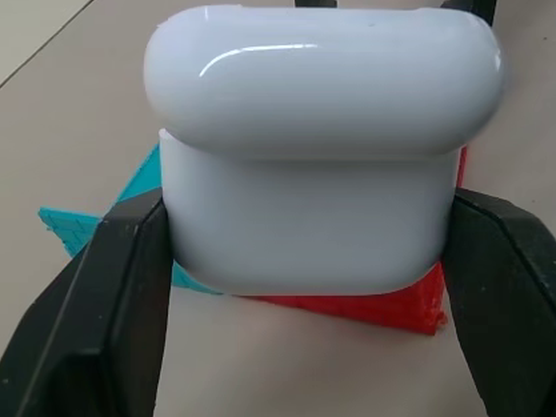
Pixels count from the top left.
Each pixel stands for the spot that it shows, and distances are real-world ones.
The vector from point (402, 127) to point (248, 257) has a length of three centimetres.
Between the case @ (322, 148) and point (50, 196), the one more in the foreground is the case @ (322, 148).
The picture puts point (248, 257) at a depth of nine centimetres.
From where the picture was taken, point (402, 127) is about seven centimetres away.
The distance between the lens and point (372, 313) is sixteen centimetres.
